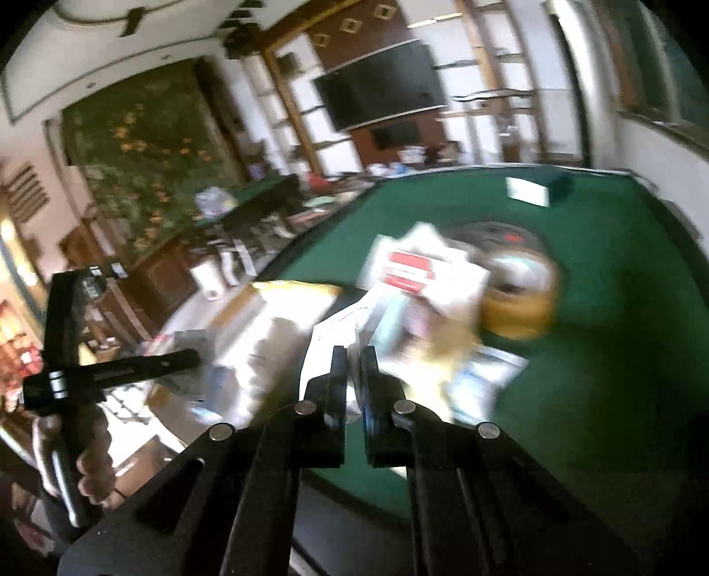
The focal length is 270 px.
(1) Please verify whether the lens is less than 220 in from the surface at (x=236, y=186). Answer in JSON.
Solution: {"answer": true}
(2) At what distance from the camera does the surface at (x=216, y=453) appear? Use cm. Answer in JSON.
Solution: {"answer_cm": 5.9}
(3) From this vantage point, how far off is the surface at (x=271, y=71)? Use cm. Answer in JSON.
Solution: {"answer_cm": 248.4}
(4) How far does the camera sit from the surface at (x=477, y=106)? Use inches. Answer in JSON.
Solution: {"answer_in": 74.3}
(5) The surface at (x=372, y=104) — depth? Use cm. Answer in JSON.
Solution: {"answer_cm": 236.8}
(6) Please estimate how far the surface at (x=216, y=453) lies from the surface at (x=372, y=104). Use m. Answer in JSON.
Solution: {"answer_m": 3.063}
